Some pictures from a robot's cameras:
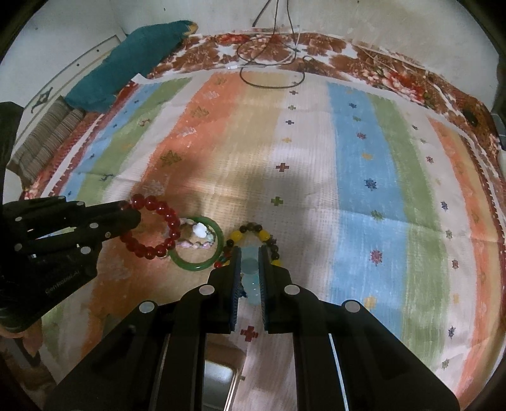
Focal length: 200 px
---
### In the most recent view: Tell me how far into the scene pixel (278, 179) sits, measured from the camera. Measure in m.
0.276 metres.

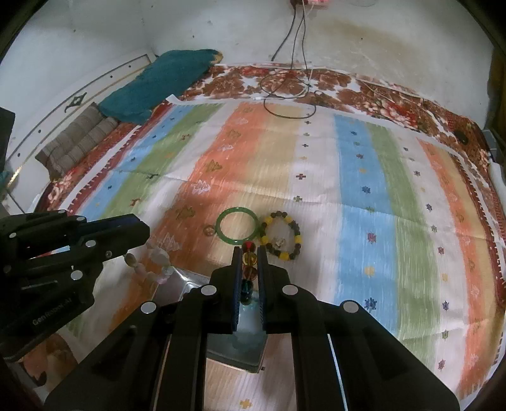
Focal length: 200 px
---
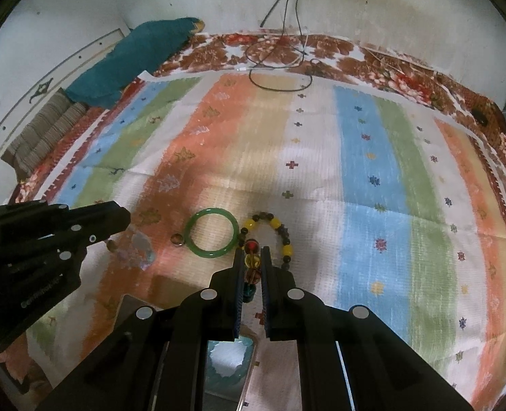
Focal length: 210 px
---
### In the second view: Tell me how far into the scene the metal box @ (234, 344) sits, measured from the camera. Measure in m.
0.210 metres.

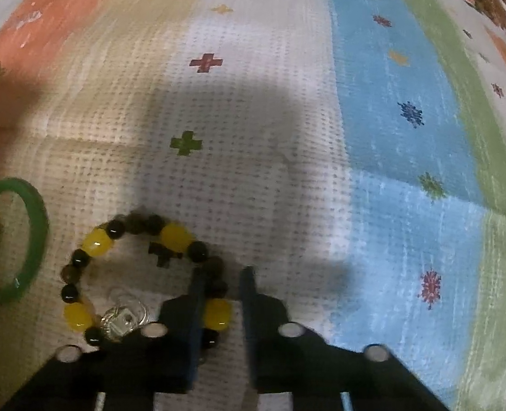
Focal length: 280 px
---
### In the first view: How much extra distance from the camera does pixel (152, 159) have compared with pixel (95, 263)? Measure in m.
0.233 metres.

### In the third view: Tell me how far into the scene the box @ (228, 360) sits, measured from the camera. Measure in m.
0.185 metres.

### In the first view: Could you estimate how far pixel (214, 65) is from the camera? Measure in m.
0.505 metres.

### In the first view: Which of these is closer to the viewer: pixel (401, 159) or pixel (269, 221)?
Pixel (269, 221).

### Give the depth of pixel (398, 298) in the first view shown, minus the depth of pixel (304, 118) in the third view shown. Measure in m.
-0.216 metres.

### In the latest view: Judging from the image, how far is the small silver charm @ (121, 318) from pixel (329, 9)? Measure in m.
0.268 metres.

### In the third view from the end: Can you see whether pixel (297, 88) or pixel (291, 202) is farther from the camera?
Pixel (297, 88).

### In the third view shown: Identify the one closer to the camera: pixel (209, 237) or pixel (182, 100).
Pixel (209, 237).

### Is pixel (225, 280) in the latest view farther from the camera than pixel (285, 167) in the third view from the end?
No.

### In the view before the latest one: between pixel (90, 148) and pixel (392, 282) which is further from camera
Pixel (90, 148).

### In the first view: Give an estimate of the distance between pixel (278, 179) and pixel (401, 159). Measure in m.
0.253 metres.

